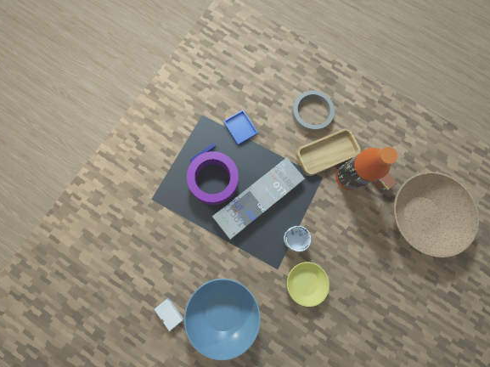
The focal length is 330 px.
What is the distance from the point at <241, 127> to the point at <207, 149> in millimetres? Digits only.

95

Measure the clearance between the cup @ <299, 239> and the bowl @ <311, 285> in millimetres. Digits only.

24

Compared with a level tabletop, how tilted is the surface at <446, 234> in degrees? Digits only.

39

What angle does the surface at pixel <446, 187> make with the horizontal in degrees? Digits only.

50

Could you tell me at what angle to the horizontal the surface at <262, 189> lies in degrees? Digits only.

0

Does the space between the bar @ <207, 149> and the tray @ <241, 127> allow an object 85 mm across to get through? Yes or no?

No

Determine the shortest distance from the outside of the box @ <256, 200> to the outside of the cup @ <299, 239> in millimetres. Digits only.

60

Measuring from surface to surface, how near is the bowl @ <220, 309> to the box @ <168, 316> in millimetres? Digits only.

19

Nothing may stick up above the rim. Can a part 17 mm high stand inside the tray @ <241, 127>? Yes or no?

No

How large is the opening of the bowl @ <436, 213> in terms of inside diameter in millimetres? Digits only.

170

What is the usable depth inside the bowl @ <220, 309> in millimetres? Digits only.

56

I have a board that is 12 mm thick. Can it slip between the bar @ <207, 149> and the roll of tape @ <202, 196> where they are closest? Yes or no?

No

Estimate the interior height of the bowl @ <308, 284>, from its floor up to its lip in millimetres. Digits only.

22

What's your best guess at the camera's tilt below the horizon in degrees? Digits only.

79

